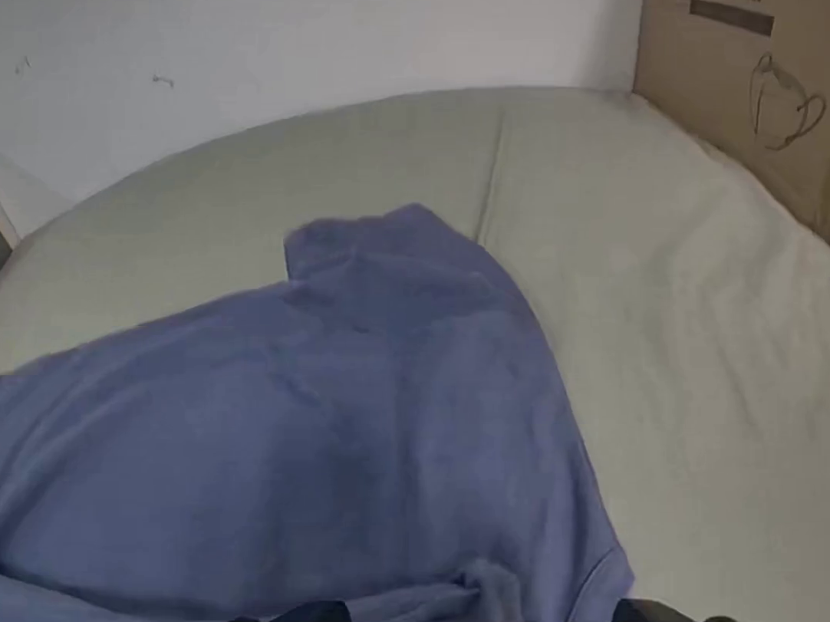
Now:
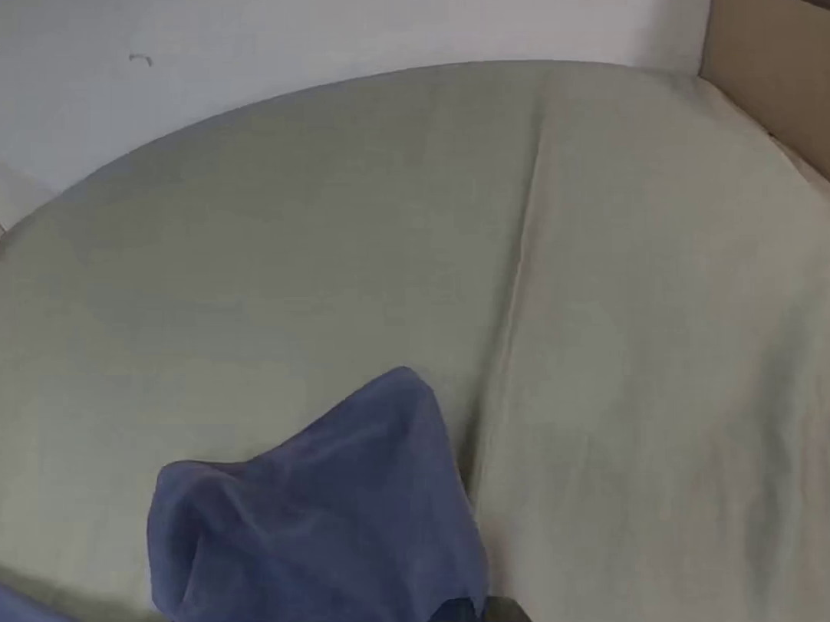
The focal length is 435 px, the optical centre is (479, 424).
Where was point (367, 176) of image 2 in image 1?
[377, 165]
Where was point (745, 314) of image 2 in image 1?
[642, 224]
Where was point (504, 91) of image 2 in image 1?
[472, 109]
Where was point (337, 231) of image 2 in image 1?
[362, 196]
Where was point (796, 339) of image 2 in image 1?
[680, 236]
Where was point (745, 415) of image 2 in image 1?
[640, 269]
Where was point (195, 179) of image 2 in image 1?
[230, 175]
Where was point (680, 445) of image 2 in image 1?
[596, 281]
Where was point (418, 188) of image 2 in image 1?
[416, 170]
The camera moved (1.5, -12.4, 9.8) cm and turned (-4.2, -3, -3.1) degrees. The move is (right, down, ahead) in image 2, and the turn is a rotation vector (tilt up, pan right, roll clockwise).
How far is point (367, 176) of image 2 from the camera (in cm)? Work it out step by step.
Same point in image 1: (377, 165)
Lens distortion: too large to triangulate
Estimated depth ~ 31.0 cm
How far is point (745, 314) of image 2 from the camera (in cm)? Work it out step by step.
Same point in image 1: (642, 224)
Lens distortion: too large to triangulate
Estimated depth ~ 21.3 cm
